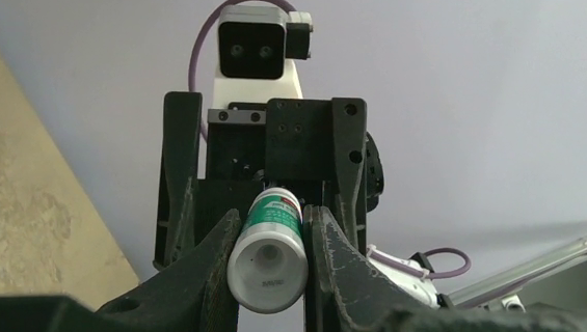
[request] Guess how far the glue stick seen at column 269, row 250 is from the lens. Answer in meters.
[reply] 0.110 meters
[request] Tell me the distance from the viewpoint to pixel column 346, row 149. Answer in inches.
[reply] 9.9 inches
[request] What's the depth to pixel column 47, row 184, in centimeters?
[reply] 65.0 centimeters
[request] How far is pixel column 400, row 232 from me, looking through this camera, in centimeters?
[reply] 86.6 centimeters
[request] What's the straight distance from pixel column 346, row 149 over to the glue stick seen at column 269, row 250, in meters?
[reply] 0.150 meters
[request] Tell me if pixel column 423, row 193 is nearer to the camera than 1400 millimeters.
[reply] yes
